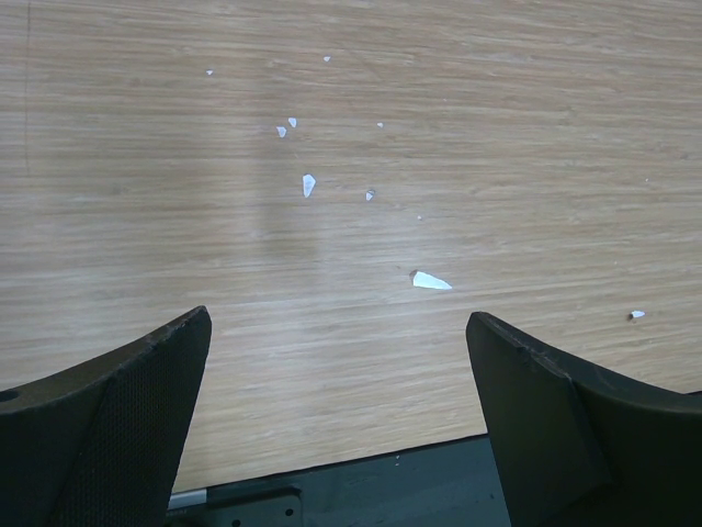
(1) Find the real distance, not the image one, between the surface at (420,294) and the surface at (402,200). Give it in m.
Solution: My estimate is 0.077 m.
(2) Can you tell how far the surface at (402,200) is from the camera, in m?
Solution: Estimated at 0.334 m.
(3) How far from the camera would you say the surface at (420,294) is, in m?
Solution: Estimated at 0.349 m.
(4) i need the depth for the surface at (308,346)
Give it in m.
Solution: That's 0.329 m.
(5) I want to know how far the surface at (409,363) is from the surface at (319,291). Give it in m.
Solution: I get 0.099 m.
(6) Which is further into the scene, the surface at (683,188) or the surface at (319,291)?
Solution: The farther one is the surface at (683,188).
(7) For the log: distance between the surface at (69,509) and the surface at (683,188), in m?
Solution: I get 0.516 m.
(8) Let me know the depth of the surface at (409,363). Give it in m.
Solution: Close to 0.355 m.
